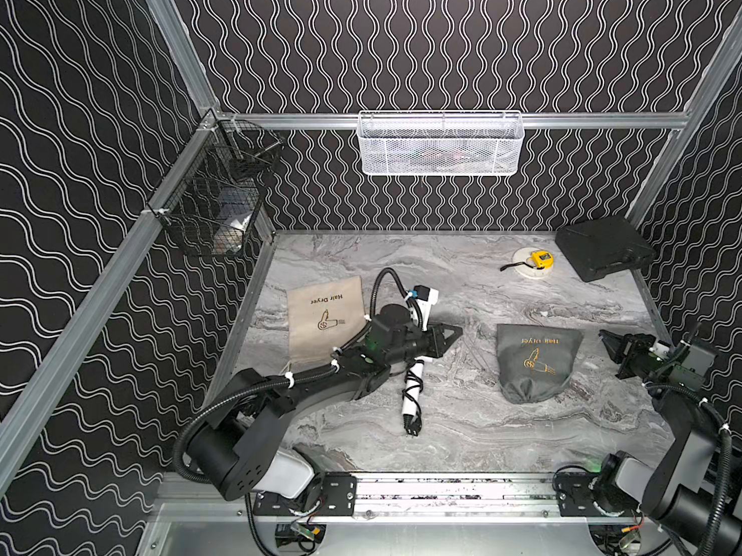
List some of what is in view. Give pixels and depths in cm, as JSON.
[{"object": "yellow tape measure", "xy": [543, 259], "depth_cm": 112.8}, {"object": "black hard case", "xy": [616, 243], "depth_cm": 114.3}, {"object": "white round coaster", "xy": [523, 254], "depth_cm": 116.8}]
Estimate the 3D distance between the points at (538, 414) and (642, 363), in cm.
25.6
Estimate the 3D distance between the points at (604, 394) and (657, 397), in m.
0.254
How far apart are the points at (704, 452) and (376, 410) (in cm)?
63.4
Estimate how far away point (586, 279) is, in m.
1.097
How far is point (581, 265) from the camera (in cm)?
109.7
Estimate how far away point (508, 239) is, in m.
1.221
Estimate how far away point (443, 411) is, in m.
0.868
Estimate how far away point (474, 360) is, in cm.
96.0
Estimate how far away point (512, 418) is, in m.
0.861
